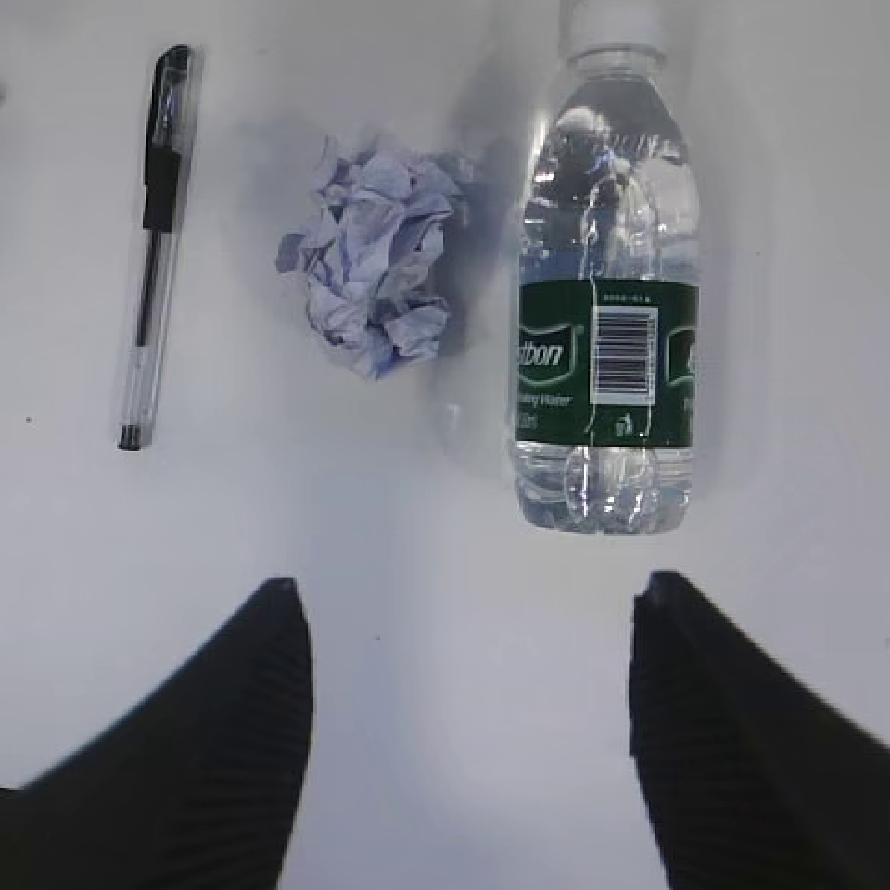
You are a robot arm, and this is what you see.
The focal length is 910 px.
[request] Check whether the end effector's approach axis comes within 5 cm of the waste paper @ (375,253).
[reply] Yes.
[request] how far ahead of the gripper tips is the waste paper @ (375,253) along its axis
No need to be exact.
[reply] 19 cm.
